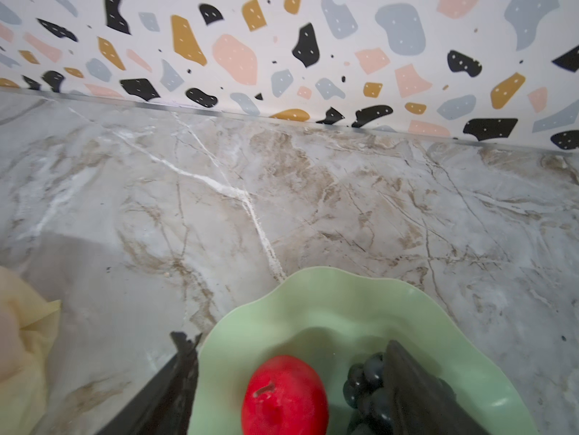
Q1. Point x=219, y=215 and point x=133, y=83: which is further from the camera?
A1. Point x=133, y=83.

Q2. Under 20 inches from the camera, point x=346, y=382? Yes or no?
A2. Yes.

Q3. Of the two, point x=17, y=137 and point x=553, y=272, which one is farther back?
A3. Point x=17, y=137.

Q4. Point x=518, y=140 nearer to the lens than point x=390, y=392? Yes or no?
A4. No.

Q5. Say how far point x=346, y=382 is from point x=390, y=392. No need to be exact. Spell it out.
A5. Four inches.

